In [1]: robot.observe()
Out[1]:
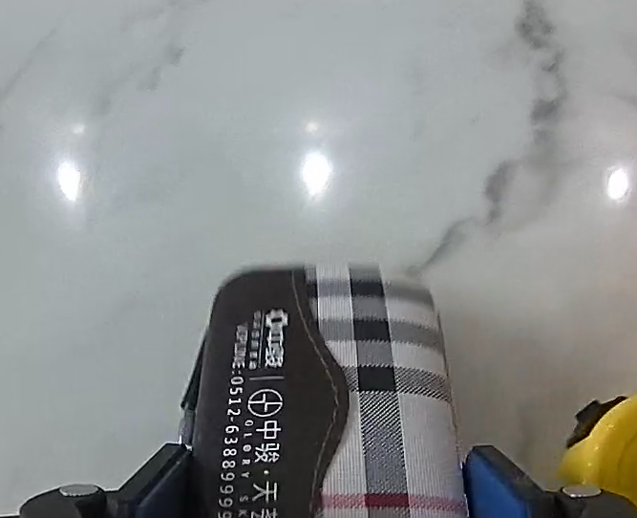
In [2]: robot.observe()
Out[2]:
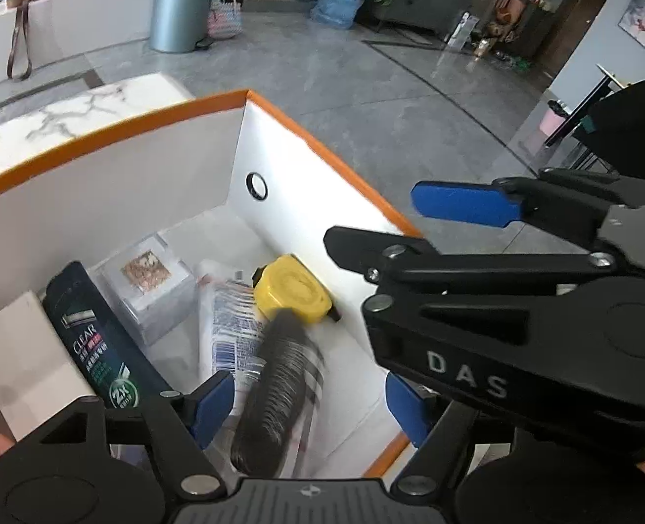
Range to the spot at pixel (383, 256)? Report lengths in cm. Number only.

11.1

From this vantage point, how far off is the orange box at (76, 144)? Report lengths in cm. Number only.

15.8

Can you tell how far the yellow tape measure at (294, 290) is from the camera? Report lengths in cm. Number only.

24.3

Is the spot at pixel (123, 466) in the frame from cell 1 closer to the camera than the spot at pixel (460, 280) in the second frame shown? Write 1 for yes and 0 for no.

0

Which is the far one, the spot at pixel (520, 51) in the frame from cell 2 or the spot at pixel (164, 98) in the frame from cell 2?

spot at pixel (520, 51) in the frame from cell 2

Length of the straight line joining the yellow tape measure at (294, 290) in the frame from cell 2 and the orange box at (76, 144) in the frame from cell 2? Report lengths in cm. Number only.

16.3

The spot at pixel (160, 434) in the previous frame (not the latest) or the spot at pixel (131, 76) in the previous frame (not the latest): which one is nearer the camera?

spot at pixel (160, 434) in the previous frame (not the latest)

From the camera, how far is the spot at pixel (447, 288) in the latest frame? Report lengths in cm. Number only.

9.0

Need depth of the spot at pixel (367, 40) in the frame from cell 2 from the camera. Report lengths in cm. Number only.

208.3

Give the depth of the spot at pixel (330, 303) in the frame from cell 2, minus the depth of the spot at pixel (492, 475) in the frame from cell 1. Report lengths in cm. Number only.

12.5

